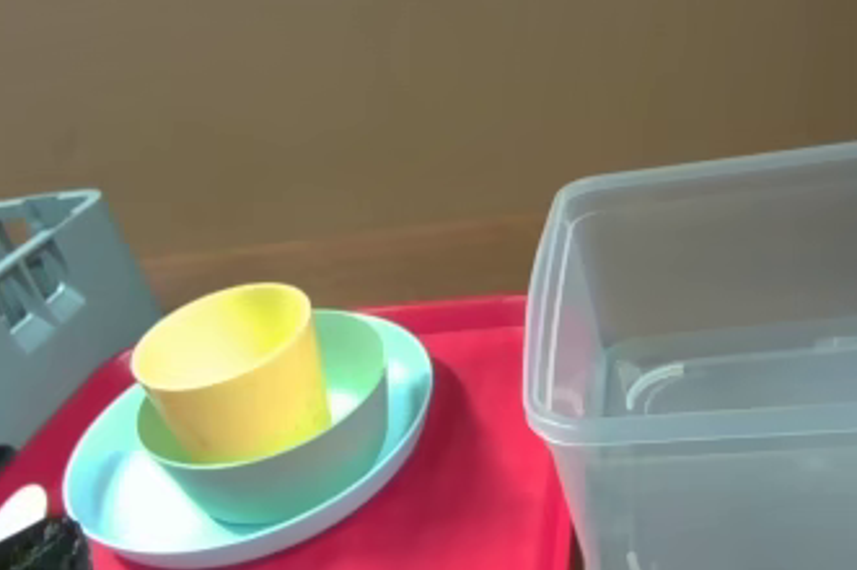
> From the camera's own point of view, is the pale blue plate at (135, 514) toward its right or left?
left
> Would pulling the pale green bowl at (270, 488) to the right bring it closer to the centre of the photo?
yes
